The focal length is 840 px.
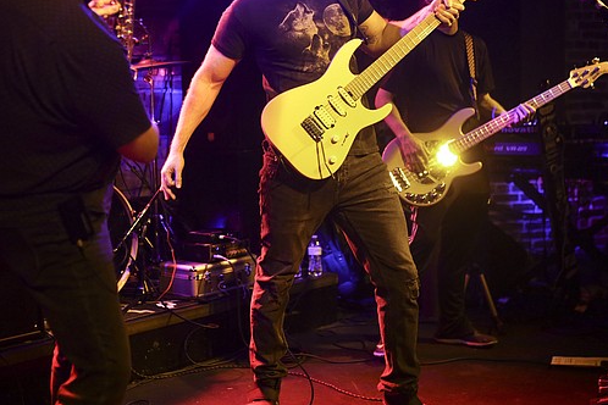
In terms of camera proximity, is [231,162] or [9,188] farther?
[231,162]

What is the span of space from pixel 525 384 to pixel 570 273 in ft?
5.84

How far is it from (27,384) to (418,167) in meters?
2.55

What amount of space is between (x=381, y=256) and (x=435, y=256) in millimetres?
2752

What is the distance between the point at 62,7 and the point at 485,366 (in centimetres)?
359

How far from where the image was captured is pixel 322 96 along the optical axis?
3751 mm

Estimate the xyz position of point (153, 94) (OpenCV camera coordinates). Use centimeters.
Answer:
(-108, -78, 594)

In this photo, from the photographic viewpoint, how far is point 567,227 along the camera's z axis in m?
6.19

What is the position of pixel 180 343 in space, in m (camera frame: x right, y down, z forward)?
(-0.75, 0.85, 5.04)

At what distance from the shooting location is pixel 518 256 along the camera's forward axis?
6845mm

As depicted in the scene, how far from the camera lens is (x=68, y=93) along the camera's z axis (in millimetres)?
2244

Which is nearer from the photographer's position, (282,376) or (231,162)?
(282,376)

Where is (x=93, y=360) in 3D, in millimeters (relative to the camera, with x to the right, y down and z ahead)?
(-605, 455, 2392)

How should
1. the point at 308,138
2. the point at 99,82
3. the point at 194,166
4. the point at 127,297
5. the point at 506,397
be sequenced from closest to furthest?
the point at 99,82
the point at 308,138
the point at 506,397
the point at 127,297
the point at 194,166

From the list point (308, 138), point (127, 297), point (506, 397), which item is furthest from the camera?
point (127, 297)

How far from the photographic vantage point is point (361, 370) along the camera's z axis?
16.2ft

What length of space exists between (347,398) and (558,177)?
2622 millimetres

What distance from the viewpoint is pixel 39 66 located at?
2.22 metres

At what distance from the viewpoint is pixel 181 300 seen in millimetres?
5220

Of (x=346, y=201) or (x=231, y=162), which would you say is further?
(x=231, y=162)

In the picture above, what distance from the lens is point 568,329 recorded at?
5951 mm

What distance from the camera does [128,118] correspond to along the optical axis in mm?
2289

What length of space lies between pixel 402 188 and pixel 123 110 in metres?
3.12
